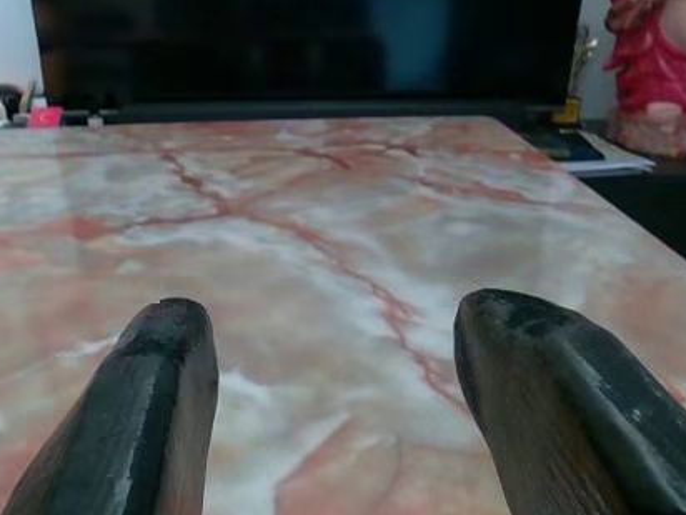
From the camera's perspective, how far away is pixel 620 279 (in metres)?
0.434

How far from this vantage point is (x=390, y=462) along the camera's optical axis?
10.63 inches

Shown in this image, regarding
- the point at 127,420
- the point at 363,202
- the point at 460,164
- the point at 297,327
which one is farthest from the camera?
the point at 460,164

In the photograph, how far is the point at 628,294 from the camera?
0.415 meters

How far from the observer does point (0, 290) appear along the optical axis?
40.2 cm

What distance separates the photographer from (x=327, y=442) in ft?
0.916

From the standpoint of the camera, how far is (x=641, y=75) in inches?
53.52

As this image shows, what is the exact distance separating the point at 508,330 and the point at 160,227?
44.9cm

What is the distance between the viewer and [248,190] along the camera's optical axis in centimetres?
59.1

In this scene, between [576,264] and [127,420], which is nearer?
[127,420]

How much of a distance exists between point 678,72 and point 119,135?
41.39 inches

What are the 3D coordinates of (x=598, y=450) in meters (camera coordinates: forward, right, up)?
(0.067, 0.024, -0.018)

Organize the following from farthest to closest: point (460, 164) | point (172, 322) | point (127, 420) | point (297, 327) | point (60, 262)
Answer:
point (460, 164)
point (60, 262)
point (297, 327)
point (172, 322)
point (127, 420)

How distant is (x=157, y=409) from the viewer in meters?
0.066

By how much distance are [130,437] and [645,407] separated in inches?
1.95

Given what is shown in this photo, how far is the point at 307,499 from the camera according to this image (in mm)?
249

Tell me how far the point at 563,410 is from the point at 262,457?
21.3 cm

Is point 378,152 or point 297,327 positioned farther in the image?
point 378,152

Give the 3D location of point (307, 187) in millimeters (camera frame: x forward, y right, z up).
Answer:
(597, -33, 60)

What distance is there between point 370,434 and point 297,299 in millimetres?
129

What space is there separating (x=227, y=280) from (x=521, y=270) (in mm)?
185

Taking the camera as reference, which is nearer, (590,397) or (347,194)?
(590,397)

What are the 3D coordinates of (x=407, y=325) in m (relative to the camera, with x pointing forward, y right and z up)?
(0.373, 0.033, -0.037)
